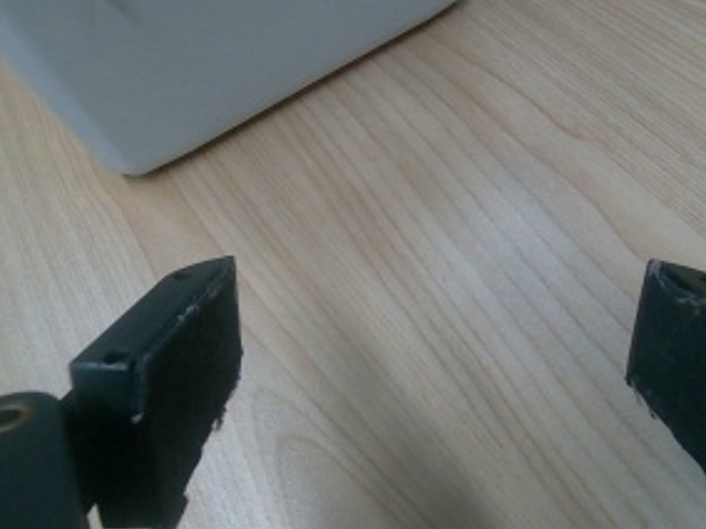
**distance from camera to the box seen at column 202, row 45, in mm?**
160 mm

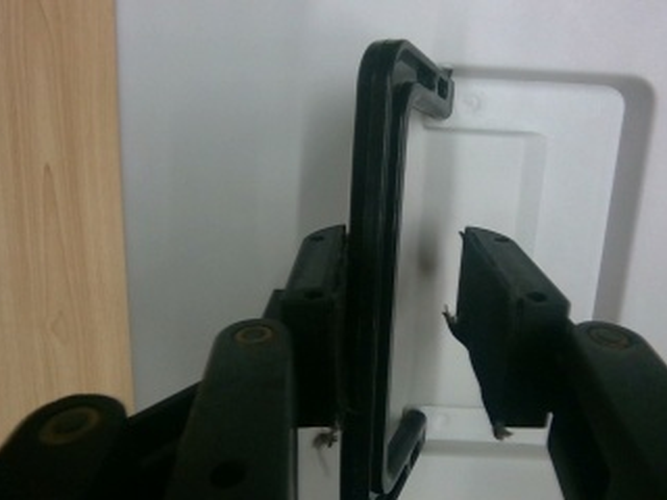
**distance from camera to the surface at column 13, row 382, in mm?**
312 mm

